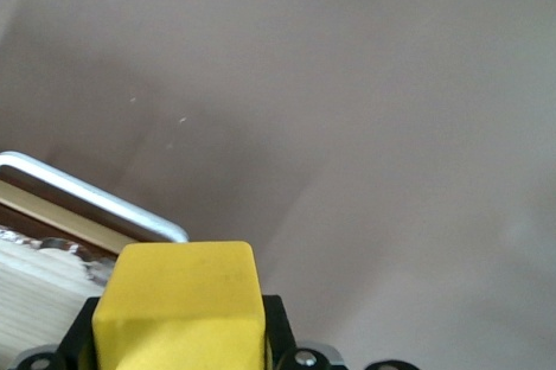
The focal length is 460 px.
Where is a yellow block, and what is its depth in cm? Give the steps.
Location: (178, 320)
Edges: (95, 337), (263, 337)
Apparent size = 263 - 95 = 168 px
Real size ≈ 4.6 cm
Depth = focal length × real size / apparent size = 460 × 4.6 / 168 = 12.6 cm
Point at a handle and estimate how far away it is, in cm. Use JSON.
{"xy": [85, 191], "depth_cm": 34.1}
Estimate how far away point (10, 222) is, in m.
0.32
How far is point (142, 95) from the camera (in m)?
0.47
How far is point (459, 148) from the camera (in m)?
0.51
